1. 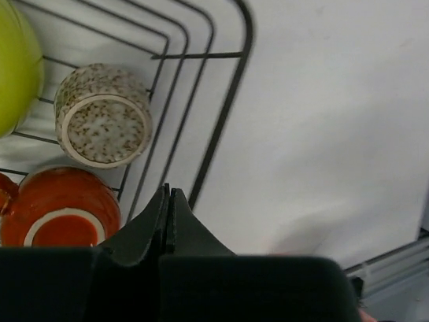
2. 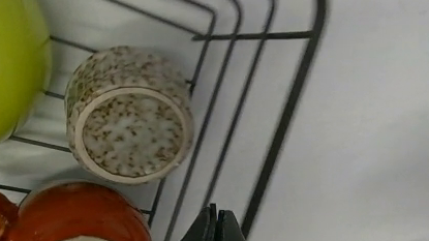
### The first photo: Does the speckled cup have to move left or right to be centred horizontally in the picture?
right

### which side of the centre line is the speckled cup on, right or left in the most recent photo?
left

